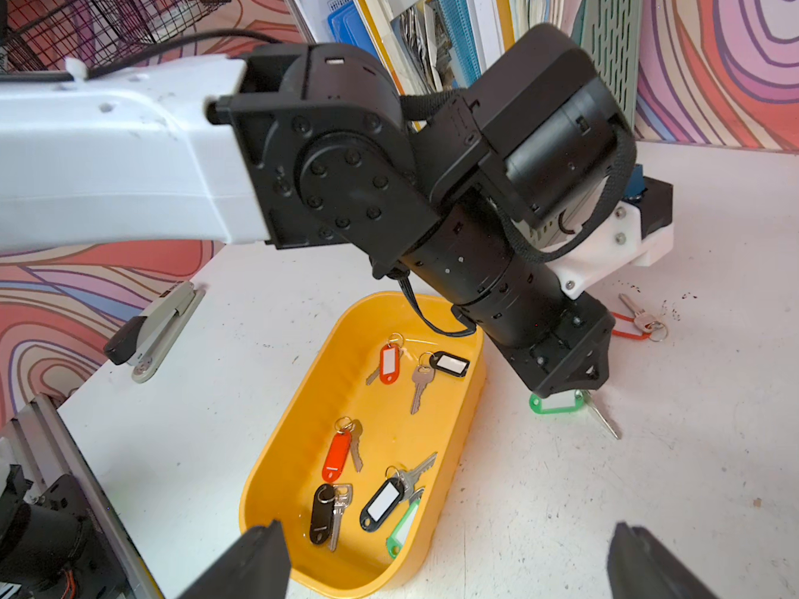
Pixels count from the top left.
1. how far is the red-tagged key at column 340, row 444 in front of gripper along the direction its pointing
Around 24.9cm
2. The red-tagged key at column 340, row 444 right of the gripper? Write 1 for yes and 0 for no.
0
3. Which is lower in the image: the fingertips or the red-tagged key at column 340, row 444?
The fingertips
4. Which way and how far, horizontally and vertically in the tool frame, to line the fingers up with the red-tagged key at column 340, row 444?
11.8cm to the left, then 19.6cm down
